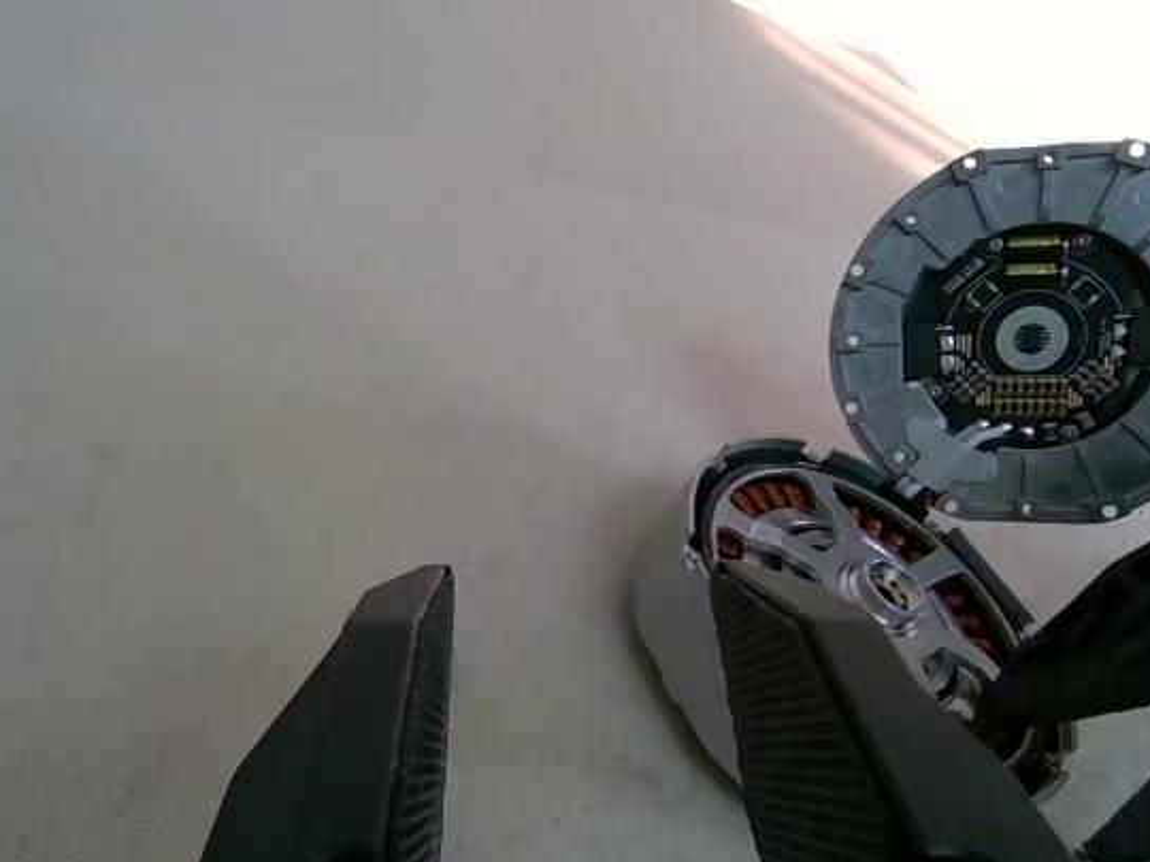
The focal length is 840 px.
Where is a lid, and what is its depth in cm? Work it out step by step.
Pixel: (1006, 320)
Edges: (1001, 150), (1001, 518)
Size in pixels = 518 - 150 = 368 px
Physical size ≈ 8.1 cm
Distance from the camera = focal length × physical size / size in pixels = 840 × 8.1 / 368 = 18.5 cm
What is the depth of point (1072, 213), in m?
0.173
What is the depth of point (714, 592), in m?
0.107
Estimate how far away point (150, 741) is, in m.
0.132
